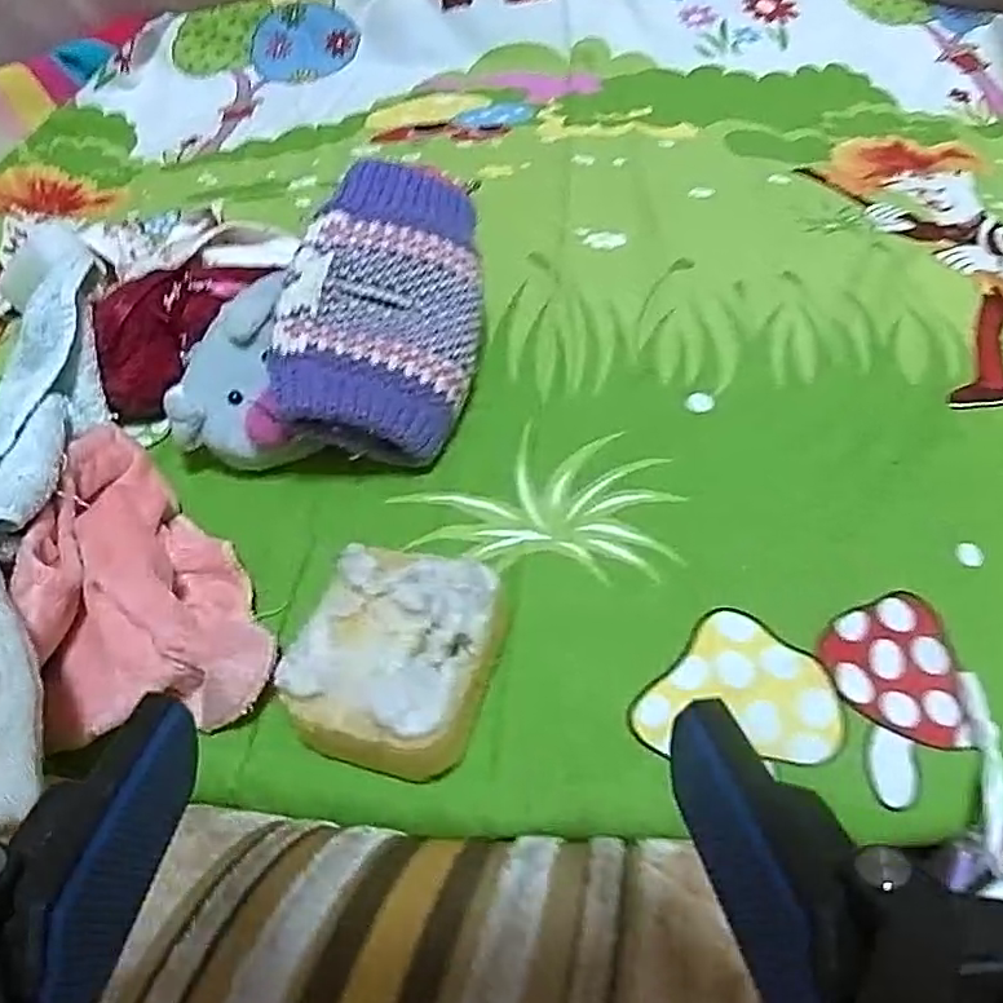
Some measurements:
Which is farther away in this picture, the purple knit seen at (390,316) or the yellow sponge seen at (405,652)?
[A] the purple knit [B] the yellow sponge
[A]
Check whether the width of the yellow sponge seen at (405,652) is under 3 cm.
[A] Yes [B] No
[B]
Depth comparison between the grey plush seen at (230,392) and the pink cloth seen at (132,592): which is farther?
[A] the pink cloth [B] the grey plush
[B]
